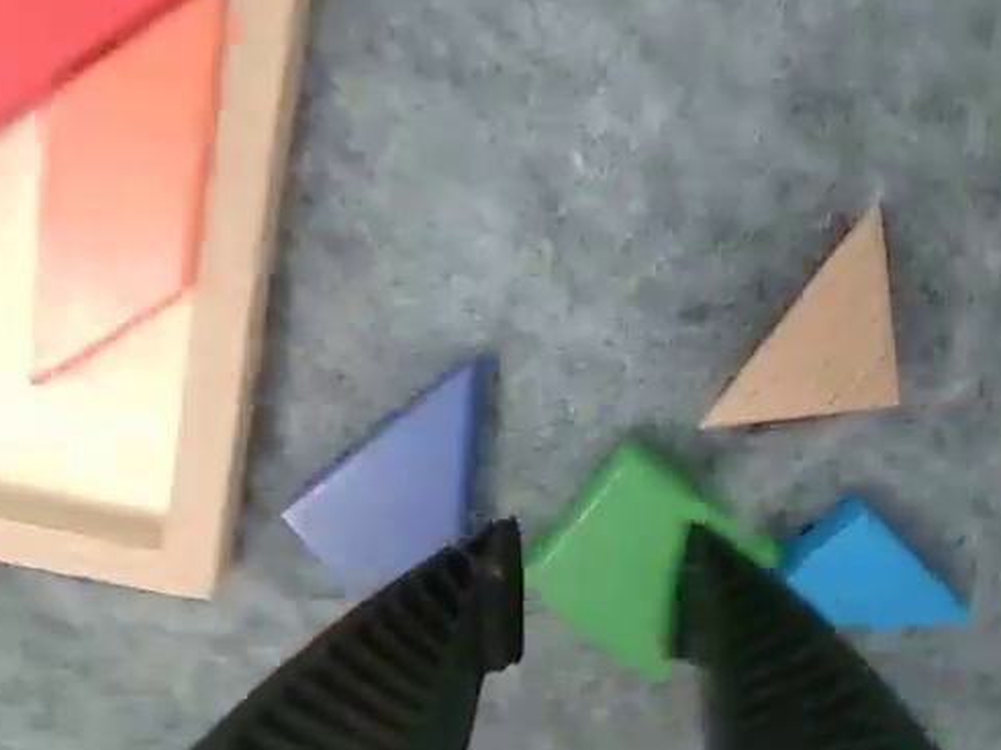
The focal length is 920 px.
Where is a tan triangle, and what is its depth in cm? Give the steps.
Pixel: (820, 344)
Edge pixels: (787, 313), (900, 402)
Size in pixels = sqrt((900 - 787)^2 + (402 - 313)^2) = 144 px
True size: about 2.4 cm
Depth = focal length * true size / size in pixels = 920 * 2.4 / 144 = 15.3 cm
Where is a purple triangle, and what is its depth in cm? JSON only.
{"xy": [401, 489], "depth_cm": 16.8}
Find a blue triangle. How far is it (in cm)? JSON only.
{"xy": [871, 569], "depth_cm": 17.4}
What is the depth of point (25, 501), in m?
0.173
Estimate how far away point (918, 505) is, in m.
0.177
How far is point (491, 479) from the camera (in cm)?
17.7
